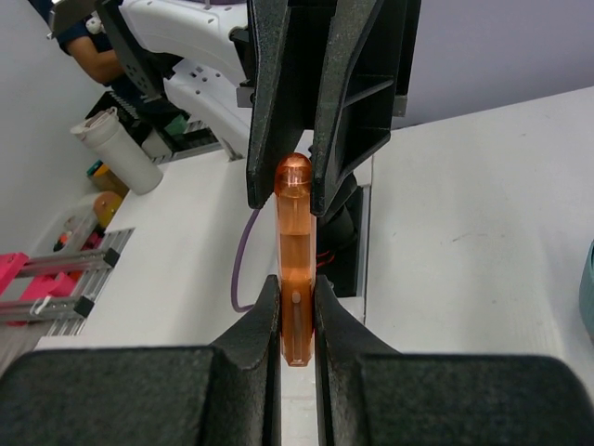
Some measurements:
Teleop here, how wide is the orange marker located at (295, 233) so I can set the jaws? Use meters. It measures about 0.012 meters.
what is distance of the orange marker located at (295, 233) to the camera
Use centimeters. I'd say 10.9 centimeters.
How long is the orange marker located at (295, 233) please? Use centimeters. About 7.2 centimeters, I think.
